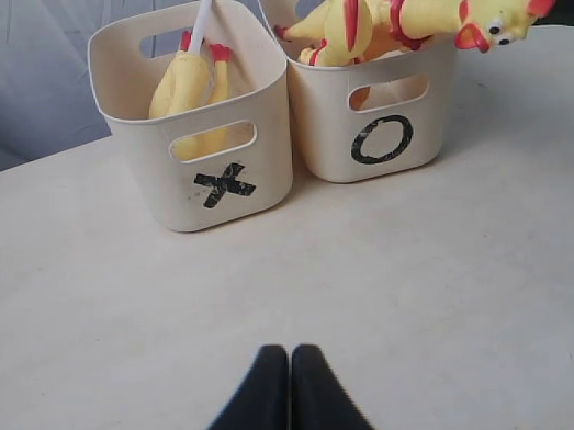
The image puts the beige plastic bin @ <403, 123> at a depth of 540 millimetres.
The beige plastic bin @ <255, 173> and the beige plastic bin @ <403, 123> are 156 millimetres apart.
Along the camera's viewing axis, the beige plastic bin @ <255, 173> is 529 millimetres out.
